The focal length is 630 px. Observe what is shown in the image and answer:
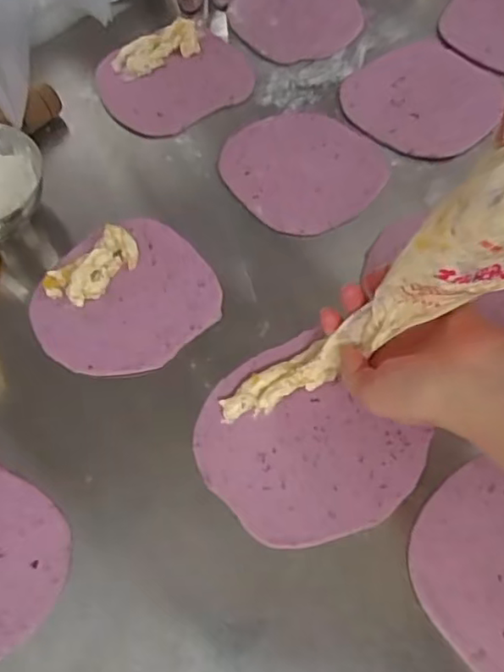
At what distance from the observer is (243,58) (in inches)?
25.12

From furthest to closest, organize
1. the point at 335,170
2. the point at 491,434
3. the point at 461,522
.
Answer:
the point at 335,170, the point at 461,522, the point at 491,434

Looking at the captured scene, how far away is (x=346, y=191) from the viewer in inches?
21.58

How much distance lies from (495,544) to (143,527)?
226mm

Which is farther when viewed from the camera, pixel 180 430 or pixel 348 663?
pixel 180 430

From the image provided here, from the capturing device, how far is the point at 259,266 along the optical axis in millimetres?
514

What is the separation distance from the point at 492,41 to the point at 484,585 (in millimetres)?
528

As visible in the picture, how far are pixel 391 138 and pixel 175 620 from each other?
0.45m

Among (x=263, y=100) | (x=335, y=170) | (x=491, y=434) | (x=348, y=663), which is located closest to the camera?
(x=491, y=434)

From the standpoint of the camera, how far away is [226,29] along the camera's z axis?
652mm

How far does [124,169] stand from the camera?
56.8cm

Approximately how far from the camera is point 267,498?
1.377 feet

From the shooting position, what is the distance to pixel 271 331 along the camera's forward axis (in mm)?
486

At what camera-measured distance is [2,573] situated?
0.39m

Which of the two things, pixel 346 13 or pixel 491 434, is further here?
pixel 346 13

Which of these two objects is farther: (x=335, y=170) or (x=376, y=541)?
(x=335, y=170)

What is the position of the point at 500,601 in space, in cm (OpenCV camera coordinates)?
(15.1, 16.2, 39.4)

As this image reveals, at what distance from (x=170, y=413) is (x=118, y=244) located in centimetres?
14.6

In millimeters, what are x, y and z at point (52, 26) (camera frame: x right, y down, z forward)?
(-203, -313, 624)

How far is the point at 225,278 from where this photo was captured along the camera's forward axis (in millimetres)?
506

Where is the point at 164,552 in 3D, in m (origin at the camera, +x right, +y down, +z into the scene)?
(-0.057, 0.140, 0.400)

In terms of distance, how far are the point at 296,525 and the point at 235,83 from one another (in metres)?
0.43

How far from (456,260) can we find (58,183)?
1.292 ft
